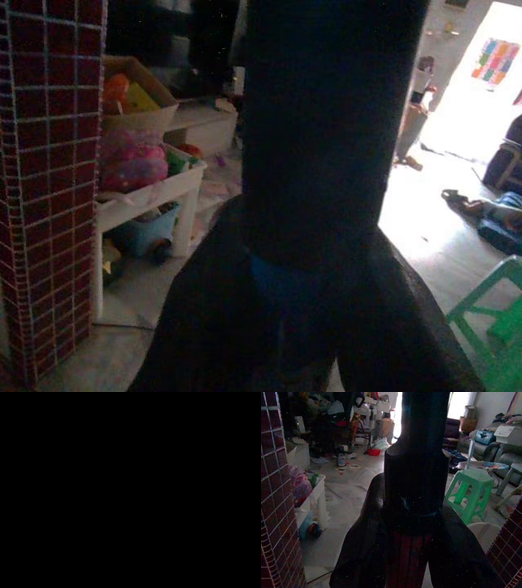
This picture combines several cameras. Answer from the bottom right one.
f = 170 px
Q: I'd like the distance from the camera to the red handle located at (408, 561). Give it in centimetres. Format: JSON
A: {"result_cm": 7.2}
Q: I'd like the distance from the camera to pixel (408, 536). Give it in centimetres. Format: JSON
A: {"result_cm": 6.5}
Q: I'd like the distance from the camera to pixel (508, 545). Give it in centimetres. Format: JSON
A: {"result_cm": 72.4}
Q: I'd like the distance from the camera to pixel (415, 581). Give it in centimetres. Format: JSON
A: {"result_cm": 8.0}
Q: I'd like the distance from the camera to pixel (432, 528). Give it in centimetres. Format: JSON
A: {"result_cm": 6.5}
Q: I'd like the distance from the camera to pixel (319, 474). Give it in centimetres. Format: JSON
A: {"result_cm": 105.8}
